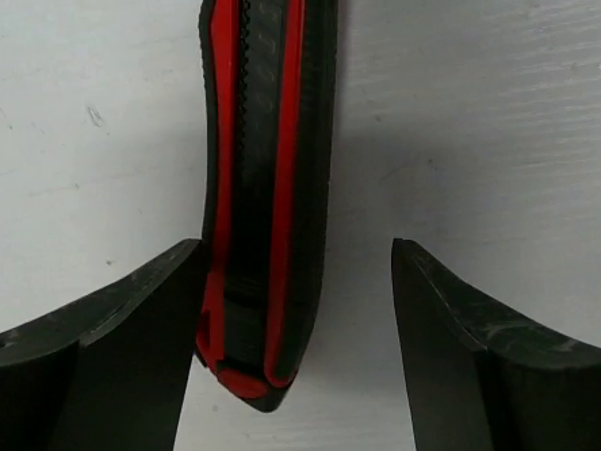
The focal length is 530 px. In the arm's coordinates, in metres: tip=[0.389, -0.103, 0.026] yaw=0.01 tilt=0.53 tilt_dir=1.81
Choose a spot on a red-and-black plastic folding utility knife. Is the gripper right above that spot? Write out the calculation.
Red-and-black plastic folding utility knife: pixel (270, 3)
Where the gripper would land: (296, 251)
Gap right in the image: about -0.004 m
Gap up in the image: about 0.066 m
Image right, in the arm's axes = (cos(yaw), sin(yaw)) = (cos(0.01), sin(0.01)) = (1.000, 0.010)
Image up, in the arm's axes = (-sin(yaw), cos(yaw)) = (-0.010, 1.000)
Move = gap right * image right + gap up * image up = -0.004 * (1.000, 0.010) + 0.066 * (-0.010, 1.000) = (-0.005, 0.066) m
New position = tip + move = (0.389, -0.103) + (-0.005, 0.066) = (0.384, -0.037) m
Length of the move = sqrt((-0.005)^2 + 0.066^2) = 0.066 m
Lined up (within 0.02 m)? 0.066 >= 0.02, so no
